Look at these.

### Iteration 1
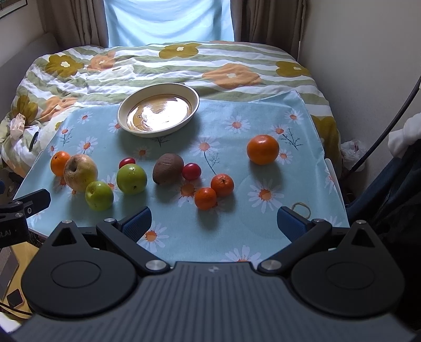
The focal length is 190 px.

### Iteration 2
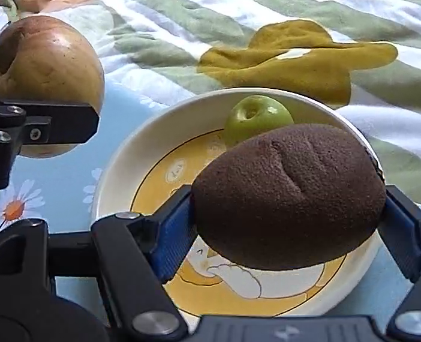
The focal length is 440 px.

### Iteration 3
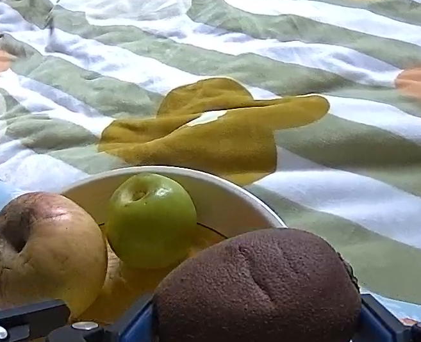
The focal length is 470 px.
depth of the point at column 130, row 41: 85.8 cm
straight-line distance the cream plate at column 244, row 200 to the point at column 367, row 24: 63.4 cm
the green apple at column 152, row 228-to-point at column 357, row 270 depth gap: 21.5 cm
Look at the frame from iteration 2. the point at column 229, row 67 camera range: 70.1 cm
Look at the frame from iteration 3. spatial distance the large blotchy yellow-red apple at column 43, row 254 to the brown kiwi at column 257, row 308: 14.6 cm
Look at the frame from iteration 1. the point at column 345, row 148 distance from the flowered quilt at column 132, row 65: 124.6 cm
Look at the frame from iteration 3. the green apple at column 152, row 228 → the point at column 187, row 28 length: 67.6 cm
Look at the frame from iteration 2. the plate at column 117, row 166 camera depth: 33.4 cm
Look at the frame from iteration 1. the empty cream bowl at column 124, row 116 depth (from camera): 43.8 cm
